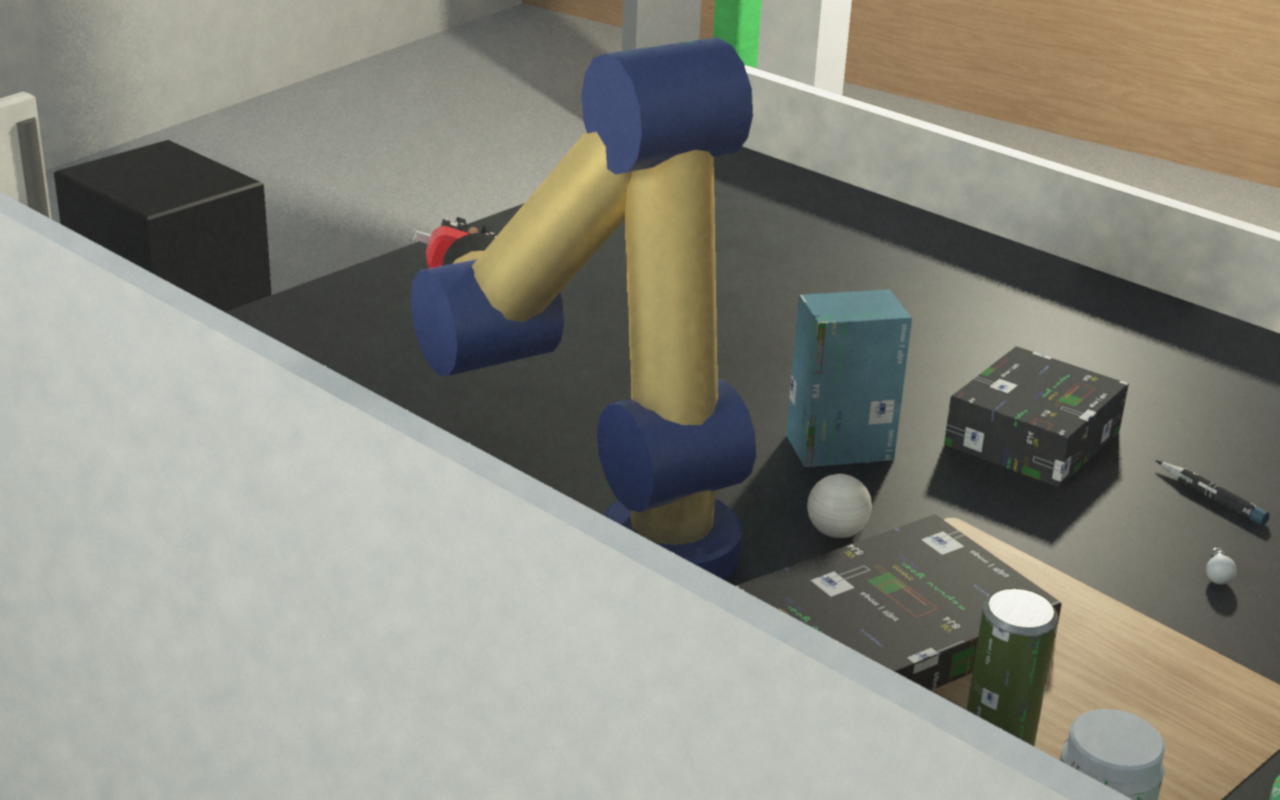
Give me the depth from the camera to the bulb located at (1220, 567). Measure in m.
1.52
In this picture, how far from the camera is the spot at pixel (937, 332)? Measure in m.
1.94
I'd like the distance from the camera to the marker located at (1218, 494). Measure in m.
1.64
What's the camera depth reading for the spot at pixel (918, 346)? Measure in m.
1.91
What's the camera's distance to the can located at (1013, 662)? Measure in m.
1.25
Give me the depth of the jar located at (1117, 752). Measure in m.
1.16
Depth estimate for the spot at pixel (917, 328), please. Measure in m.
1.95
